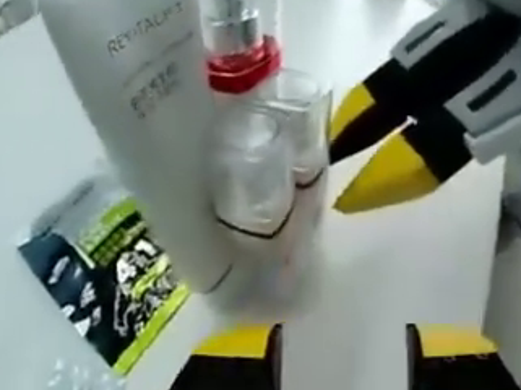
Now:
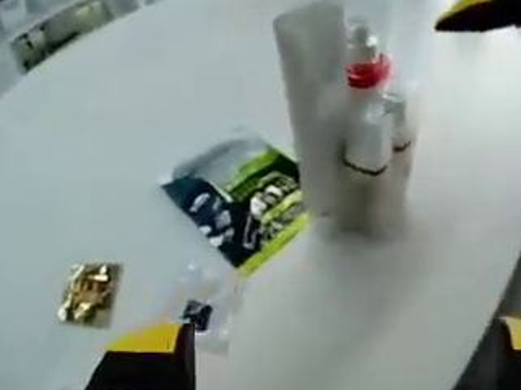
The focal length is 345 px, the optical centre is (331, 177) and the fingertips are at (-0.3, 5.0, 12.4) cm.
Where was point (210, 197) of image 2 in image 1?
[71, 263]
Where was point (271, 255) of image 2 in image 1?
[151, 342]
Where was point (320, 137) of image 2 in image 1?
[173, 184]
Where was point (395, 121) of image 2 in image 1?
[293, 144]
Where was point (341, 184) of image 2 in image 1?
[219, 246]
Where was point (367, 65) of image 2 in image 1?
[242, 56]
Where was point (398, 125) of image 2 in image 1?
[299, 151]
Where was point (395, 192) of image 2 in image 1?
[302, 245]
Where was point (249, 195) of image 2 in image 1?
[114, 257]
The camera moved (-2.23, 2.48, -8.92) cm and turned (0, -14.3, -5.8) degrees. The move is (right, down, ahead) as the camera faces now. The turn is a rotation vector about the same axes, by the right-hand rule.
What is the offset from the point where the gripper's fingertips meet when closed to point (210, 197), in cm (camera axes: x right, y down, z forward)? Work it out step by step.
Match in image 1: (71, 263)
Lens distortion: too large to triangulate
Estimated depth ≈ 32.0 cm
Right of the camera ≈ -11.7 cm
Down from the camera ≈ 2.0 cm
From the fingertips = (right, down, depth) - fingertips = (-11.7, 2.0, 32.0) - (-0.3, 5.0, 12.4) = (-11.4, -3.0, 19.6) cm
If I closed now, would that point be between the fingertips? no
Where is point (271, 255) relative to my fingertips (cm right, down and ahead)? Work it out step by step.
Match in image 1: (151, 342)
Lens distortion: too large to triangulate
Estimated depth ≈ 27.3 cm
Right of the camera ≈ -4.8 cm
Down from the camera ≈ 6.4 cm
From the fingertips = (right, down, depth) - fingertips = (-4.8, 6.4, 27.3) - (-0.3, 5.0, 12.4) = (-4.5, 1.4, 14.9) cm
If I closed now, would that point be between the fingertips? no
